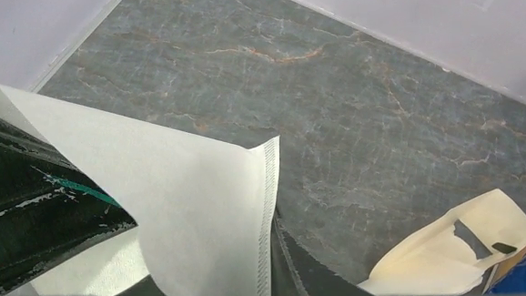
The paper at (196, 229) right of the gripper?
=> no
